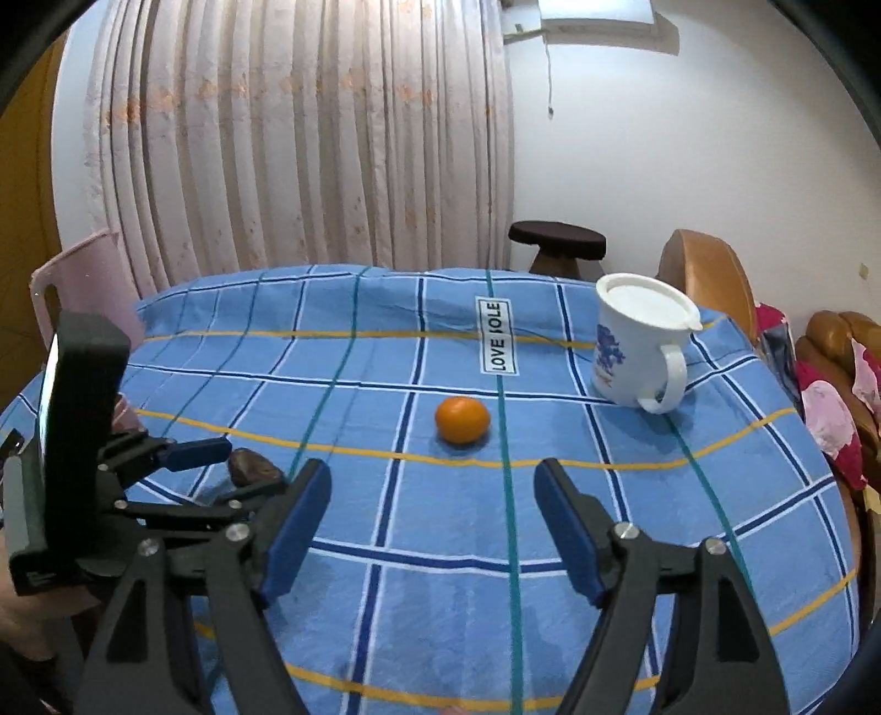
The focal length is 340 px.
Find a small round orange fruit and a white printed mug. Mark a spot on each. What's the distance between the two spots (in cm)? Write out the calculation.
Small round orange fruit: at (462, 421), depth ≈ 23.4 cm
White printed mug: at (638, 346), depth ≈ 22.6 cm
Offset in the image plane ≈ 15.0 cm
Depth offset = 23.4 − 22.6 = 0.8 cm
Straight-line distance = √(offset in the image plane² + depth offset²) = √(15.0² + 0.8²) = 15.0 cm
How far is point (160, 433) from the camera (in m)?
0.246
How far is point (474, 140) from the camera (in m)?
1.724
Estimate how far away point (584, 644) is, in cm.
11.6
